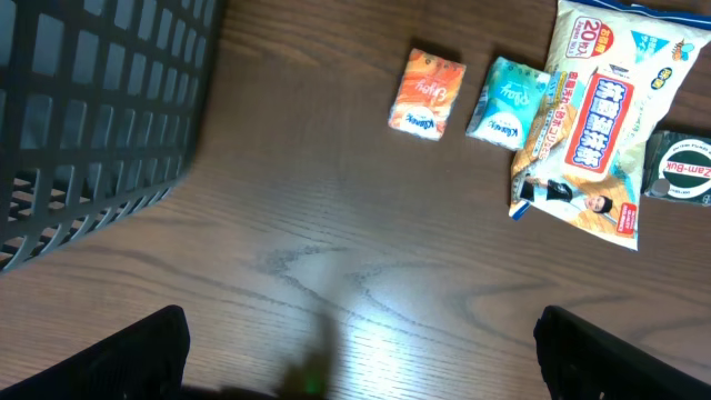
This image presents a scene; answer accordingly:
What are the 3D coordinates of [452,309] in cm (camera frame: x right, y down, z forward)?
(10.2, 11.7, 39.0)

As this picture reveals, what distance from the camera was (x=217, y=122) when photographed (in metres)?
0.375

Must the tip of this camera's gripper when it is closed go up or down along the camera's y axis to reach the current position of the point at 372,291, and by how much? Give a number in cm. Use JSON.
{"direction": "down", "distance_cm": 6.5}

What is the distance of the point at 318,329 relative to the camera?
1.312 feet

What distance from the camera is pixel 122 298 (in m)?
0.406

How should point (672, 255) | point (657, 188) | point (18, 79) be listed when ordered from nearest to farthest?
point (18, 79) < point (657, 188) < point (672, 255)

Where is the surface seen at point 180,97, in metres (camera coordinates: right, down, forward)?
(-0.149, -0.087, 0.301)

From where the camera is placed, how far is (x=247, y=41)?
0.363m

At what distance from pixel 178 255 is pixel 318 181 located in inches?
6.96

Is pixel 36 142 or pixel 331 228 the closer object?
pixel 36 142

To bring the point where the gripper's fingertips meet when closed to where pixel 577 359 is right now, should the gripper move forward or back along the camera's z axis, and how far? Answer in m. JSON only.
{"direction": "back", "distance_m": 0.021}

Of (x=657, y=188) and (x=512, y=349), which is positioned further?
(x=512, y=349)

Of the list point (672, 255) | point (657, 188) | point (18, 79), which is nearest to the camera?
point (18, 79)

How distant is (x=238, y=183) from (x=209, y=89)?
0.101 meters

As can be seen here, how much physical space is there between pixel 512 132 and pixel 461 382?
0.276m

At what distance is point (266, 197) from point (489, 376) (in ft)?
1.031

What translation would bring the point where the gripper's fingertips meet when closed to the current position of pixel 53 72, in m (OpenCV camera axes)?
(-0.139, -0.093, 0.069)

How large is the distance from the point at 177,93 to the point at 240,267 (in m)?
0.190

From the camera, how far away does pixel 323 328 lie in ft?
1.310

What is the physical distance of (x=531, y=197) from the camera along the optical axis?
1.091 feet

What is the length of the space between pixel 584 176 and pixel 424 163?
0.147 m

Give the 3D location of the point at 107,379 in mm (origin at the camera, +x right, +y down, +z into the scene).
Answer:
(-49, 35, 70)

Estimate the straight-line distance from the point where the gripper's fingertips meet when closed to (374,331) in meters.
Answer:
0.322

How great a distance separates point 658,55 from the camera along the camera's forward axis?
1.018 feet

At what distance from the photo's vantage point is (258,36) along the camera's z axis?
1.187 feet

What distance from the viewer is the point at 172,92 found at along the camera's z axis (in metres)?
0.285

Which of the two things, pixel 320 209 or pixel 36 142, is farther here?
pixel 320 209
